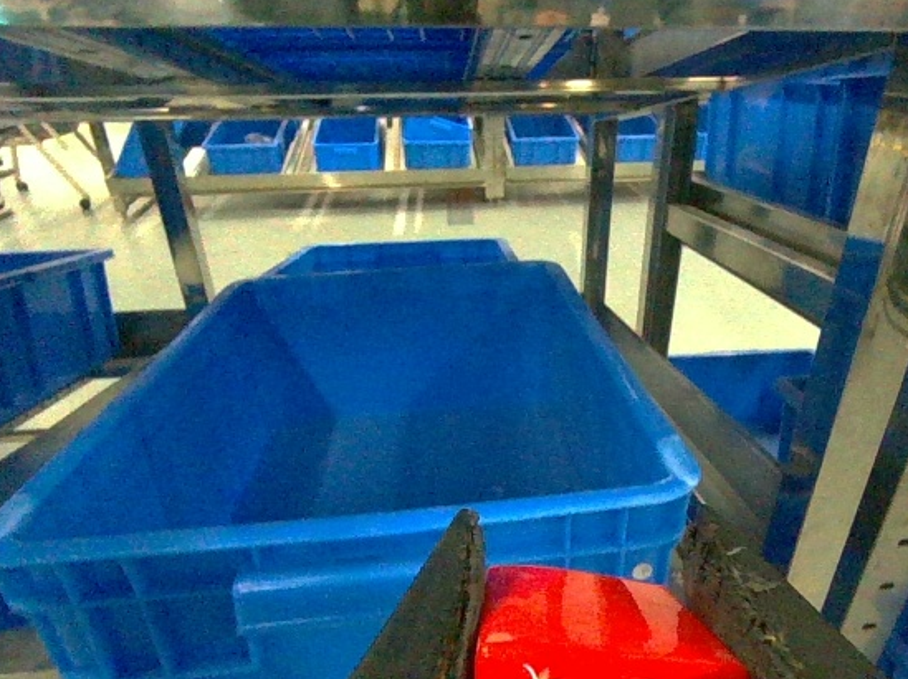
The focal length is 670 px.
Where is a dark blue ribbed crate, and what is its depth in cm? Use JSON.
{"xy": [364, 461], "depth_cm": 66.4}
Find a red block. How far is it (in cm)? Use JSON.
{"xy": [602, 669], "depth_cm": 7.1}
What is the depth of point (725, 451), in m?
0.632
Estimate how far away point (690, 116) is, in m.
0.999
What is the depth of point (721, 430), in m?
0.651
